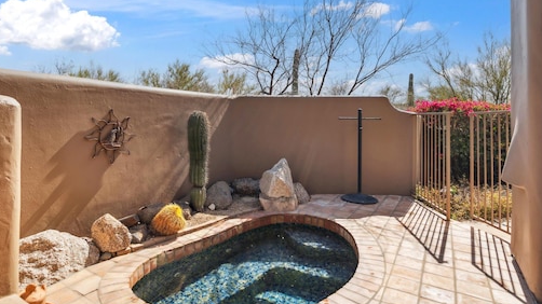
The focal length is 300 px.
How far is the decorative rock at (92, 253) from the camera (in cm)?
366.2
